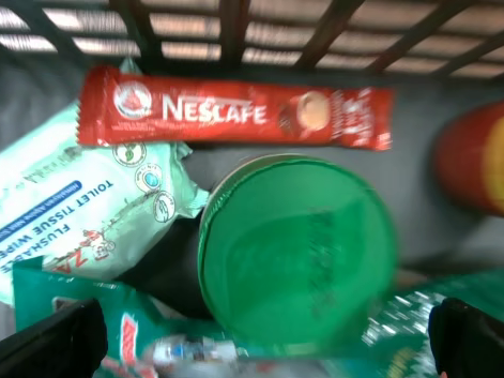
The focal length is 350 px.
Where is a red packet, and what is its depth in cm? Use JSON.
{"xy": [138, 108], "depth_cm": 14.3}
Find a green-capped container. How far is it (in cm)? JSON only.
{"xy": [298, 242], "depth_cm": 11.1}
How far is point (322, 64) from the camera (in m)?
0.16
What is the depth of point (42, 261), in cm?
15.2
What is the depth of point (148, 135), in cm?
14.7
